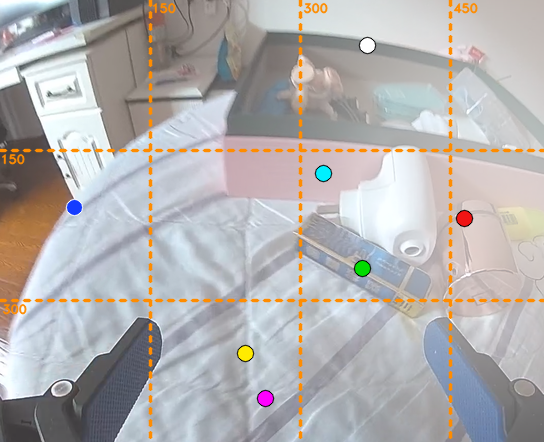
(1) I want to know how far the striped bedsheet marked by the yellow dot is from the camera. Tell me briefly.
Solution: Looks like 134 millimeters.
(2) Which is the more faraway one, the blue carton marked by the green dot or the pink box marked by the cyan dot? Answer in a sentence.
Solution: That would be the pink box.
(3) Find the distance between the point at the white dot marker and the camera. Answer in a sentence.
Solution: It's roughly 329 millimeters from the lens.
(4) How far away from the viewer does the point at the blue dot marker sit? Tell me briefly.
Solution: About 201 millimeters.
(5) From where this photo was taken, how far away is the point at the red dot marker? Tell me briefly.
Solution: About 150 millimeters from the camera.
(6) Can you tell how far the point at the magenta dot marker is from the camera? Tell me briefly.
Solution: Looks like 119 millimeters.
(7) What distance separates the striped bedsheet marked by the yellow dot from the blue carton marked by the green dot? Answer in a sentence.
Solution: I get 71 millimeters.
